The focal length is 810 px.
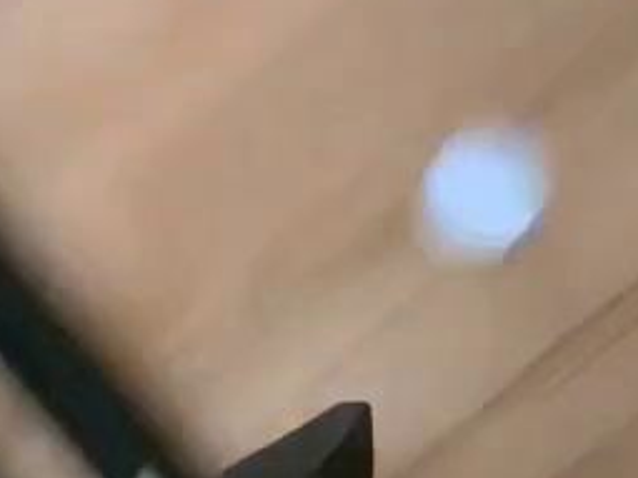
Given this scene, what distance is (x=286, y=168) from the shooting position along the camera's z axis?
25.7cm

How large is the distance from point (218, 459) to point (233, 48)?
12.7 cm

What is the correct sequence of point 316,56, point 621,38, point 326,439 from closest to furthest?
point 326,439 → point 621,38 → point 316,56

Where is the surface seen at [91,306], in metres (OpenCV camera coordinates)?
(-0.068, 0.022, 0.273)

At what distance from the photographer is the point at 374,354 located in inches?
9.94

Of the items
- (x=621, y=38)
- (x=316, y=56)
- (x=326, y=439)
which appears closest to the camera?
(x=326, y=439)

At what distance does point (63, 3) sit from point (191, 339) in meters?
0.108

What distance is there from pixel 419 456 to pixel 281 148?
10.4 cm

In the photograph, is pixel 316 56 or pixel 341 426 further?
pixel 316 56

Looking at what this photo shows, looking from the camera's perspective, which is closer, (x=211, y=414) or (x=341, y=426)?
(x=341, y=426)

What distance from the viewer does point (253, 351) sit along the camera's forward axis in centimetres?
26.1

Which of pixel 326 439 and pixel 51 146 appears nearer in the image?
pixel 326 439

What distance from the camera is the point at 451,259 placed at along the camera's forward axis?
0.246m

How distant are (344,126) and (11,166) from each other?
0.340ft

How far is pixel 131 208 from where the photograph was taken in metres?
0.269

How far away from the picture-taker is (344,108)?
0.253m

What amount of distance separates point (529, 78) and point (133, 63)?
0.392ft

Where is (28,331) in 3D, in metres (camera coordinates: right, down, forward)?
(-0.084, 0.029, 0.267)

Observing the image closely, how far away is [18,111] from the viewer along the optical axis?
277mm

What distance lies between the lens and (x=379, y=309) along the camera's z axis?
25.2 centimetres

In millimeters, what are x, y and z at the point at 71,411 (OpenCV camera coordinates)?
(-73, 53, 265)

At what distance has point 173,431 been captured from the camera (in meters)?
0.266

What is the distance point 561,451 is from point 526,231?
6.9cm
